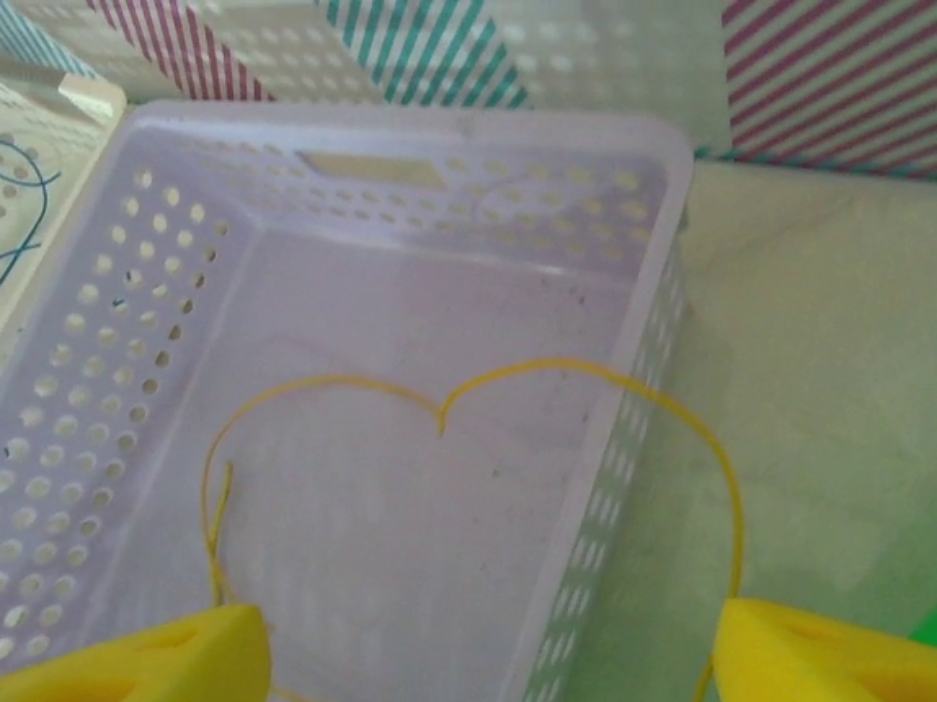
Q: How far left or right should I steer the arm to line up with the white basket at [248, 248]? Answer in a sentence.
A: Lining my fingers up with the white basket at [248, 248] takes a sideways move of 124 mm left.
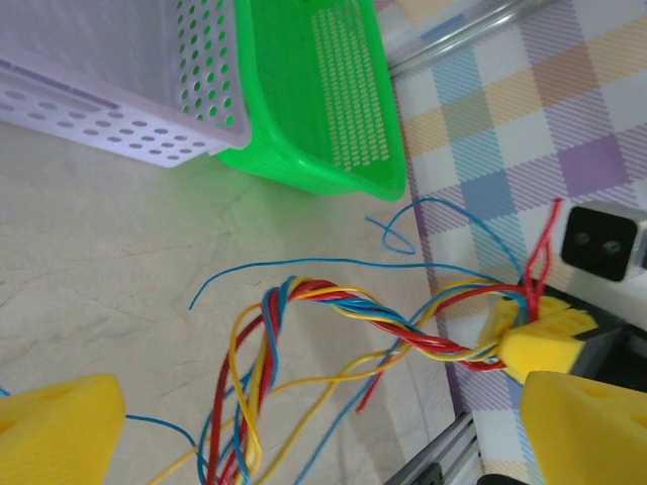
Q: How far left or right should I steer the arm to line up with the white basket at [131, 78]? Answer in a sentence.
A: Lining my fingers up with the white basket takes a sideways move of 144 mm left.
